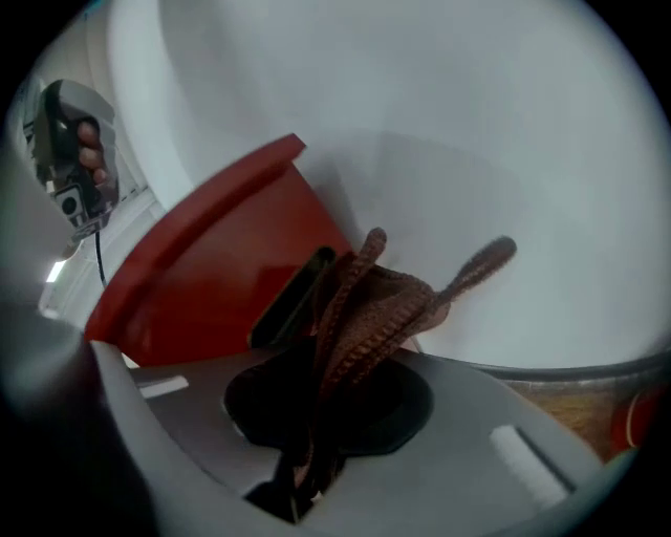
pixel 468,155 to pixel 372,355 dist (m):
0.161
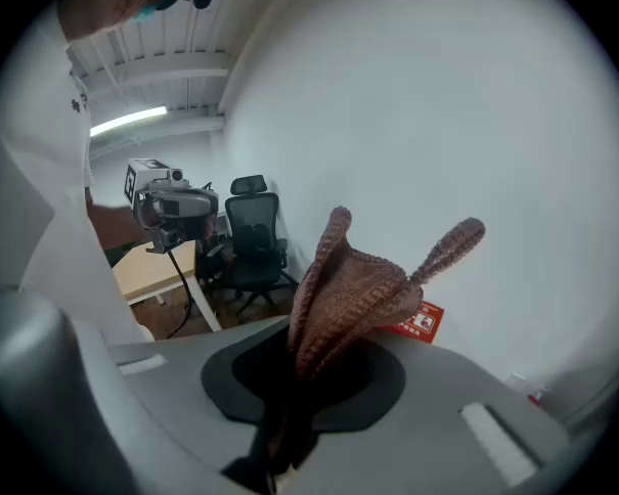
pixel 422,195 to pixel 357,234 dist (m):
0.342
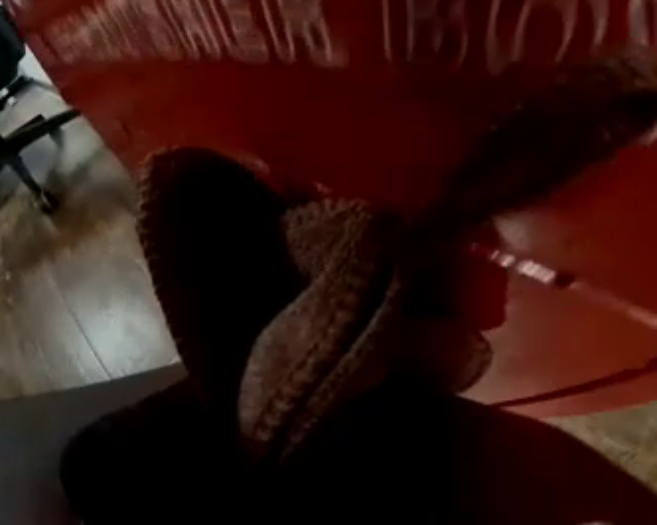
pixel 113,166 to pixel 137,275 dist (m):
0.345
